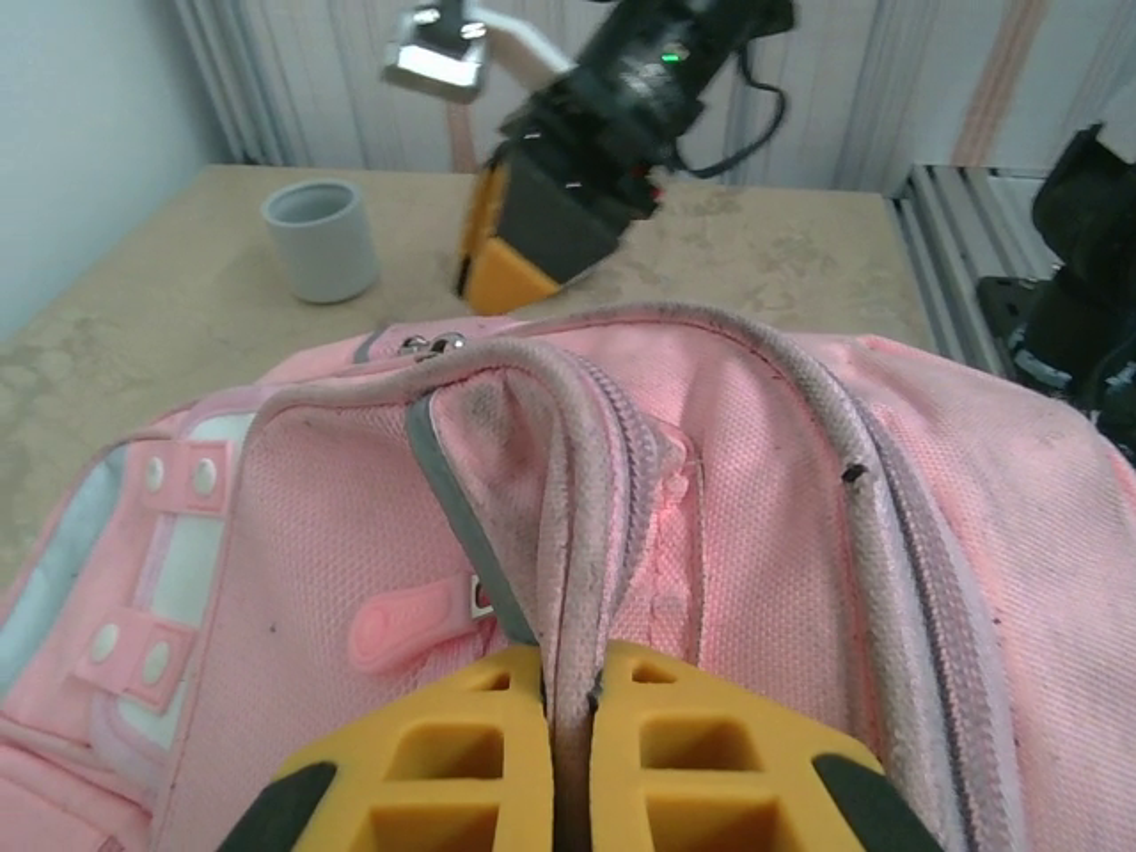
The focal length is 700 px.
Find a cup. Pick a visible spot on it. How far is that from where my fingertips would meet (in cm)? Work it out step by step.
Where the fingertips would meet: at (576, 683), depth ≈ 9.3 cm
Cup: at (316, 217), depth ≈ 55.6 cm
Ahead = object depth − fingertip depth = 55.6 − 9.3 = 46.3 cm
Right of the fingertips ≈ -19.9 cm
Down from the fingertips ≈ -20.2 cm
Distance = √(ahead² + right² + down²) = √(46.3² + (-19.9)² + (-20.2)²) = 54.3 cm
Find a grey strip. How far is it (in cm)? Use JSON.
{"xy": [428, 451], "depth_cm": 12.3}
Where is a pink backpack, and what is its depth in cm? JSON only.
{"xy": [881, 536], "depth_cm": 9.9}
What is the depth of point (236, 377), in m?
0.501
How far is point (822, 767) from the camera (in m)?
0.060
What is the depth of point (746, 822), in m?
0.059
